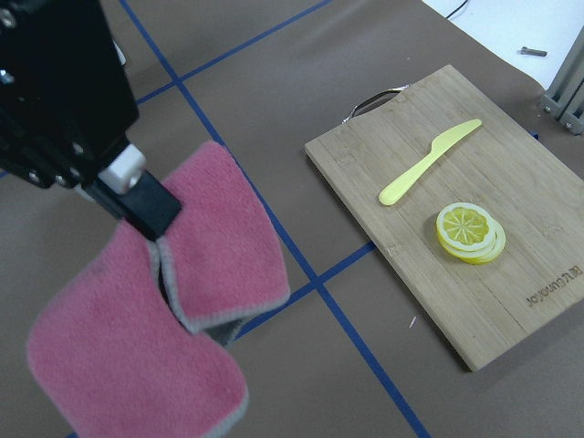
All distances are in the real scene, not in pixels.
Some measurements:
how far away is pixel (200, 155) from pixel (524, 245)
384 mm
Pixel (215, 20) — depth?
724 mm
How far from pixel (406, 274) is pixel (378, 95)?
272 mm
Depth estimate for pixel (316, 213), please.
526 mm
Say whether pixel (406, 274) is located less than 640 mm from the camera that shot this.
Yes
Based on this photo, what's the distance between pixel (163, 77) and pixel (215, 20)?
144 mm
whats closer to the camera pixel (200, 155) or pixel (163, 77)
Pixel (200, 155)
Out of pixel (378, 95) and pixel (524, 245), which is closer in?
Pixel (524, 245)
